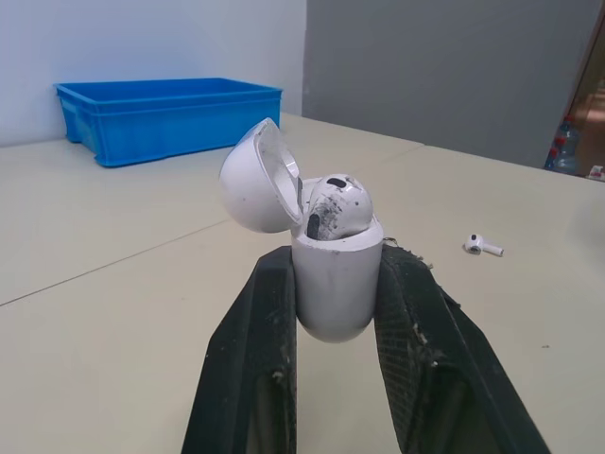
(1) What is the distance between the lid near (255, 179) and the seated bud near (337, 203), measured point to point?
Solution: 1.7 cm.
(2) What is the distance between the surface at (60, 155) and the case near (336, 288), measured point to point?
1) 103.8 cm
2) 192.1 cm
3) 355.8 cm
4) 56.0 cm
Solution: 4
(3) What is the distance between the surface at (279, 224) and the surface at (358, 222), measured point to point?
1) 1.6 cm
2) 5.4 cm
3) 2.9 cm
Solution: 1
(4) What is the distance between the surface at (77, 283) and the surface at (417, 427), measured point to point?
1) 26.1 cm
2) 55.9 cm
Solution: 1
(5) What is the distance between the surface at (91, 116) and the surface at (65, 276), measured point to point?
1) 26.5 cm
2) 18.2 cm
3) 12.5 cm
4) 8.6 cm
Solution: 1
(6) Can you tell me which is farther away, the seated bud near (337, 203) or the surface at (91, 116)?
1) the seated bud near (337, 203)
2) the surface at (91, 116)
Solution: 2
